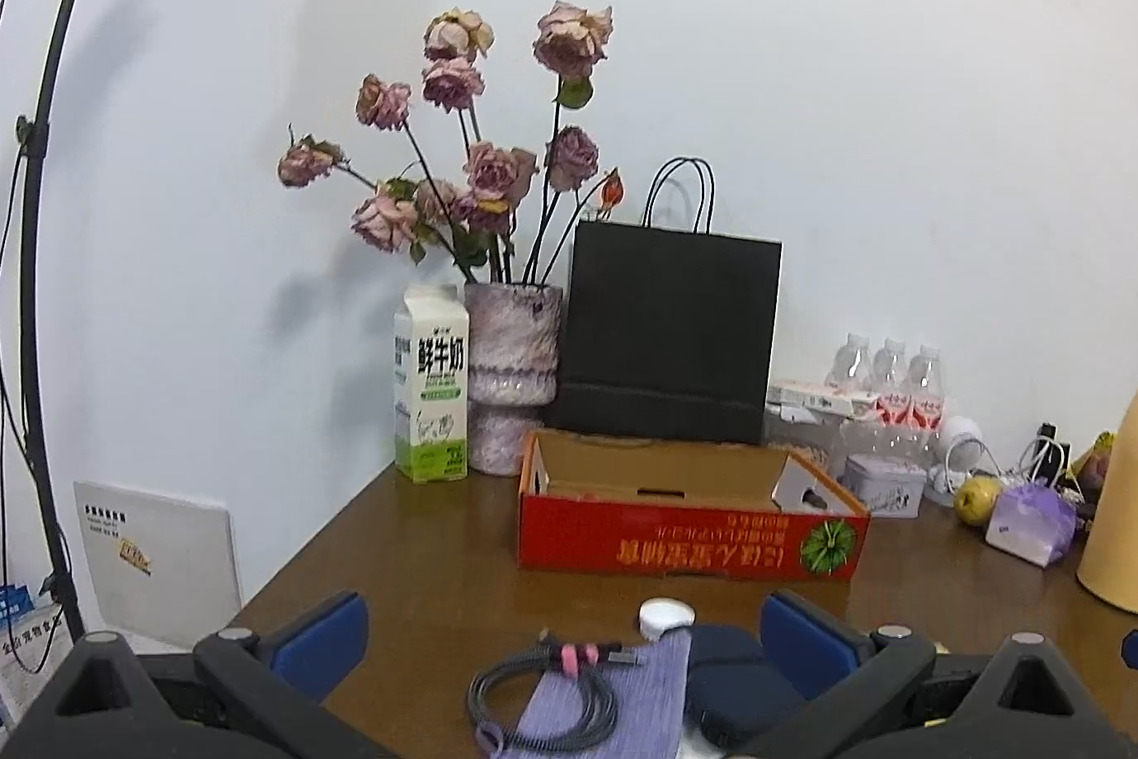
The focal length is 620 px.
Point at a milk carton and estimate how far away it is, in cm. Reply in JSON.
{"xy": [430, 386], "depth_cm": 70.6}
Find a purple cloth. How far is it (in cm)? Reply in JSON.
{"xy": [650, 711], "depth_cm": 33.3}
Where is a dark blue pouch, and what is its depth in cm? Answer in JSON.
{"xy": [738, 691], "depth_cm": 32.4}
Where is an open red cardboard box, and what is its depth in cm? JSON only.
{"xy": [693, 547], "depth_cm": 52.8}
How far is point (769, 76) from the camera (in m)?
0.72
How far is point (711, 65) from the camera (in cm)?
72.8
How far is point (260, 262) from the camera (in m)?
0.84
